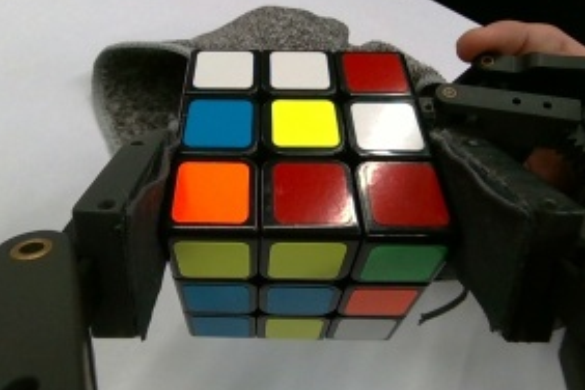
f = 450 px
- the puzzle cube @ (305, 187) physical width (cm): 5.5
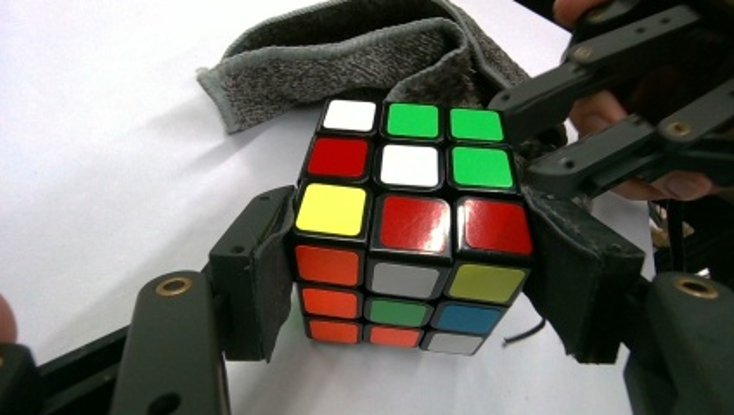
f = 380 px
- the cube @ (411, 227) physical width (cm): 5.2
